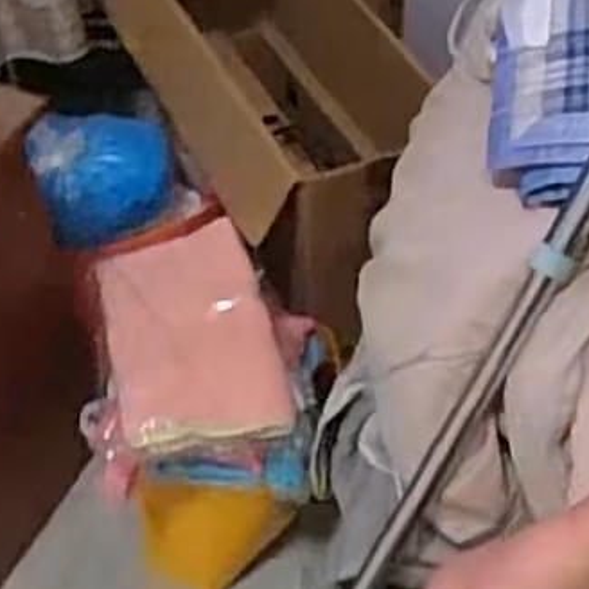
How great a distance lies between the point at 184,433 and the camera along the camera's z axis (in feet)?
3.870

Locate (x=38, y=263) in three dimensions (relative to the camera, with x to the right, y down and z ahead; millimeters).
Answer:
(-308, -40, 1387)

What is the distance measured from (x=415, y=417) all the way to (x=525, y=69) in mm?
299

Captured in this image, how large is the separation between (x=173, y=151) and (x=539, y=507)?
2.580 ft

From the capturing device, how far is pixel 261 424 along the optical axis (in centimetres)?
123.1

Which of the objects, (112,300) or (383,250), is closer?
(383,250)

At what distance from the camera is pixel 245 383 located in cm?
125.0

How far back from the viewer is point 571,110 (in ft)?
2.757

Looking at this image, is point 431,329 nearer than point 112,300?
Yes

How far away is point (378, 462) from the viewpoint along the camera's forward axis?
99.3 centimetres

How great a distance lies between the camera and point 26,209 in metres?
1.380

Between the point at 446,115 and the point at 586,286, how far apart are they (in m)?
0.245

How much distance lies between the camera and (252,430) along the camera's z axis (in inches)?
46.94

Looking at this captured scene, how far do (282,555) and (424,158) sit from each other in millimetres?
606

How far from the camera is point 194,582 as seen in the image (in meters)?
1.381

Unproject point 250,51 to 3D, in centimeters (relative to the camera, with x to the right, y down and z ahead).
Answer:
(-6.6, -37.1, 167.5)

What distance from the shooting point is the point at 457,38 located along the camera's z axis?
40.98 inches

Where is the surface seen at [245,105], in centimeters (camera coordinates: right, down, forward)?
(-7.2, -28.3, 164.7)

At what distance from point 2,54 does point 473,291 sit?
1.016 m

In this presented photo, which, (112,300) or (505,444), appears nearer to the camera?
(505,444)

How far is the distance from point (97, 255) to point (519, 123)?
27.95 inches
